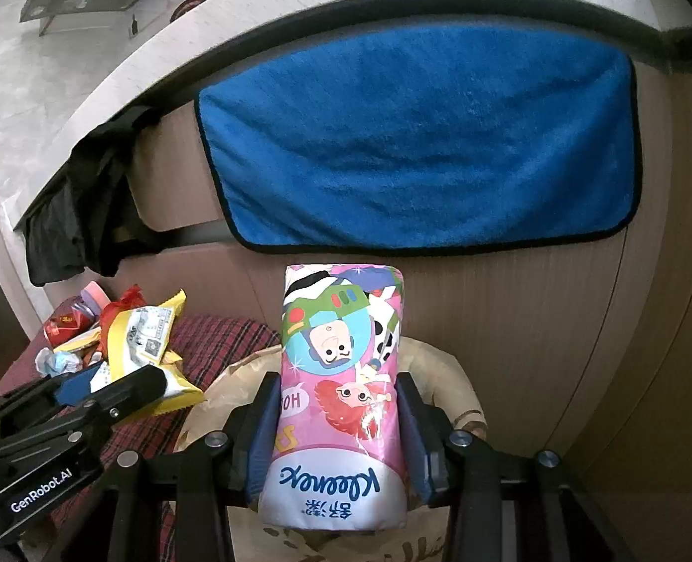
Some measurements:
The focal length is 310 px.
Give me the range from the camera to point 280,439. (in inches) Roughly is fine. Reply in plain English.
The z-distance from the camera to point 280,439 is 4 in.
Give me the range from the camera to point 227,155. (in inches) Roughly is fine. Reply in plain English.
The z-distance from the camera to point 227,155 is 9 in.
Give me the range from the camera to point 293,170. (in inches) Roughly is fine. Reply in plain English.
The z-distance from the camera to point 293,170 is 9 in.
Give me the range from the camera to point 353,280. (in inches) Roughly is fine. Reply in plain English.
The z-distance from the camera to point 353,280 is 5 in.
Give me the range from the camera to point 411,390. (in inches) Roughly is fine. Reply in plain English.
The z-distance from the camera to point 411,390 is 4 in.
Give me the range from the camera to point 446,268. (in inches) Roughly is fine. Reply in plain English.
The z-distance from the camera to point 446,268 is 10 in.
